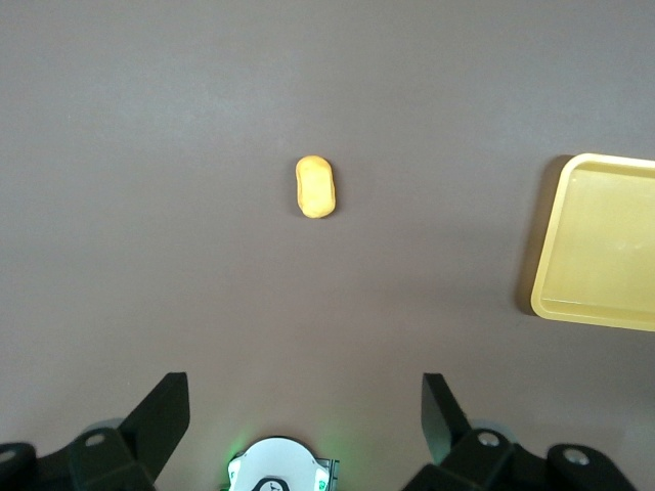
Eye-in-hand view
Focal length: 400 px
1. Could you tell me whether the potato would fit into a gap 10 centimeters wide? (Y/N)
Y
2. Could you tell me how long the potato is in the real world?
9 centimeters
